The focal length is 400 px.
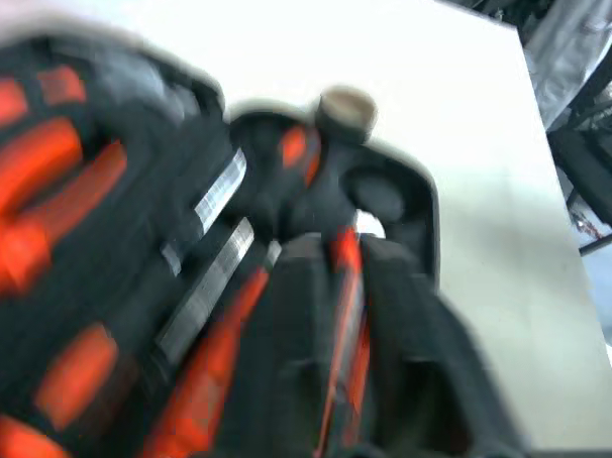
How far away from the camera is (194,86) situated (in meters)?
0.26

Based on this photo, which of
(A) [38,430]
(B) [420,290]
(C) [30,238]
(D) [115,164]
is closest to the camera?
(B) [420,290]

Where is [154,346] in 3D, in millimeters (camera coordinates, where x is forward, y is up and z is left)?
(155, -46, 59)

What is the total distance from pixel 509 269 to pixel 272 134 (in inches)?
7.03

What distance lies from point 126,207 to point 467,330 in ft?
0.51

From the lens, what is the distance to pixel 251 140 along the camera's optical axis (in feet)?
0.82

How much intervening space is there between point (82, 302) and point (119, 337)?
20 millimetres

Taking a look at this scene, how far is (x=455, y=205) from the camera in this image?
0.949 ft

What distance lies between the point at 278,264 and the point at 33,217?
138mm

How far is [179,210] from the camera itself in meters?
0.19

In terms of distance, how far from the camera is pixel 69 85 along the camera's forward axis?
217mm

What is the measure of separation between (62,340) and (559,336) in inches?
10.05

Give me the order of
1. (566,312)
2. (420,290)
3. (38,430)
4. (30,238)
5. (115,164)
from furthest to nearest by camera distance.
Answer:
(566,312) > (115,164) > (30,238) > (38,430) > (420,290)

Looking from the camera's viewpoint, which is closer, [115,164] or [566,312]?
[115,164]

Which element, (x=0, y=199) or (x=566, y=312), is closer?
(x=0, y=199)

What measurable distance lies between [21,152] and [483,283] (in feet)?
0.84

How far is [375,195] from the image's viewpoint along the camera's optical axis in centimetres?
25.2

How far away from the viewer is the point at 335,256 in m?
0.09

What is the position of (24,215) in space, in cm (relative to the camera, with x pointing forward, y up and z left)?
(16.4, 0.6, 11.7)

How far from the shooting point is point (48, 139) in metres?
0.19

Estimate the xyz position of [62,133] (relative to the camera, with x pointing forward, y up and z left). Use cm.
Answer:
(19.1, 4.7, 11.9)

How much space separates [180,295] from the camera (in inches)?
6.72

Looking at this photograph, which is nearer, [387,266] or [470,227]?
[387,266]
